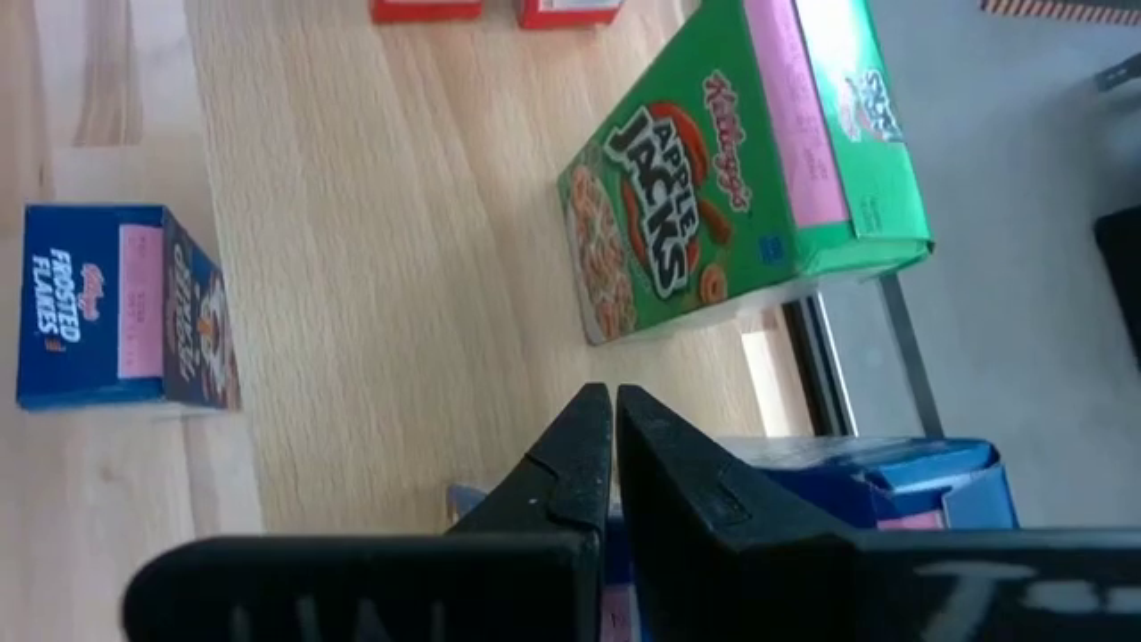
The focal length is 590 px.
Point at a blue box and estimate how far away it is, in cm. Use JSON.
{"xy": [125, 311], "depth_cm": 20.0}
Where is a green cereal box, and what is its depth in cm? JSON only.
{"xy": [738, 189], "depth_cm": 13.5}
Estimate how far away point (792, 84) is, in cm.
12.5
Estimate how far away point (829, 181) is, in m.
0.122
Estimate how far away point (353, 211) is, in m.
0.211
